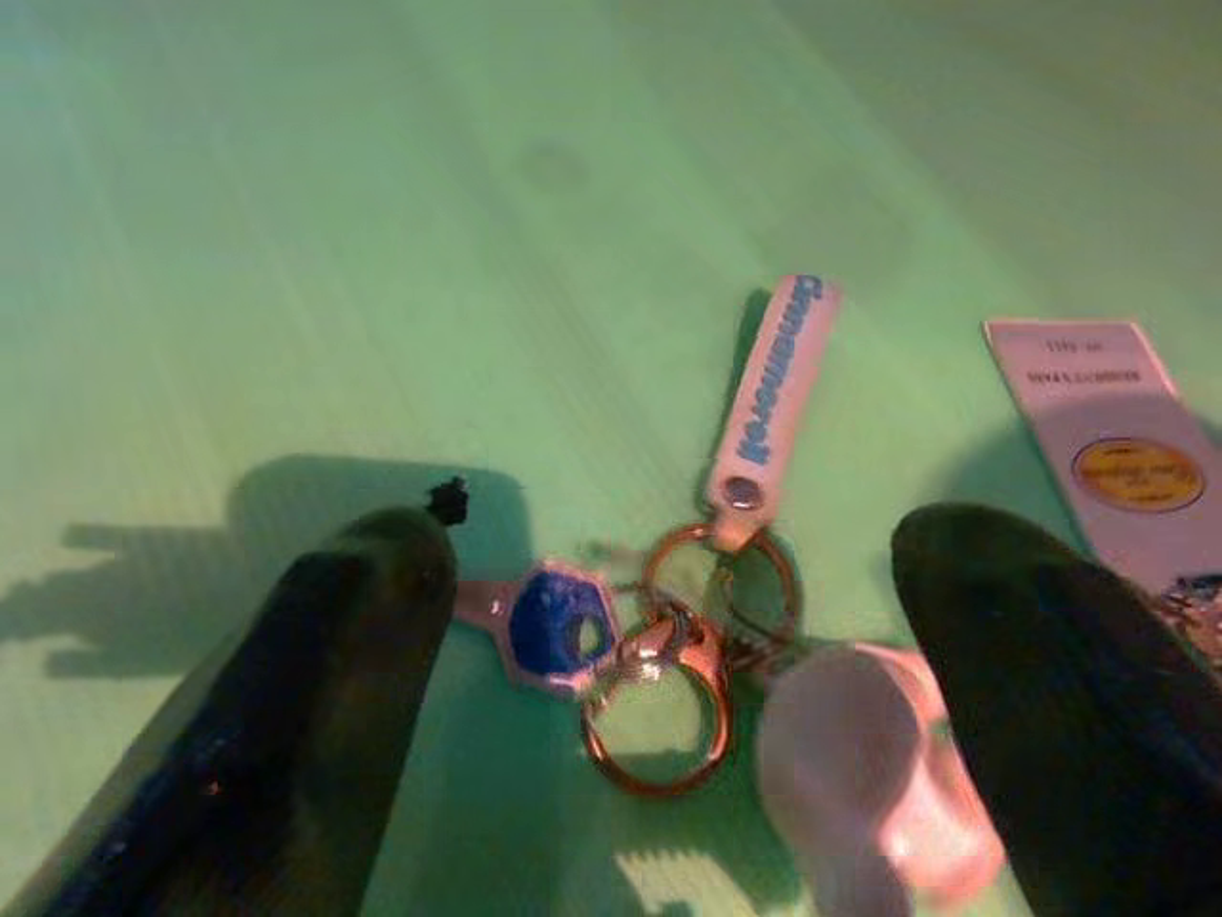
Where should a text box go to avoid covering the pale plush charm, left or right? left
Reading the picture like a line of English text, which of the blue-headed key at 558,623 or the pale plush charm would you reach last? the pale plush charm
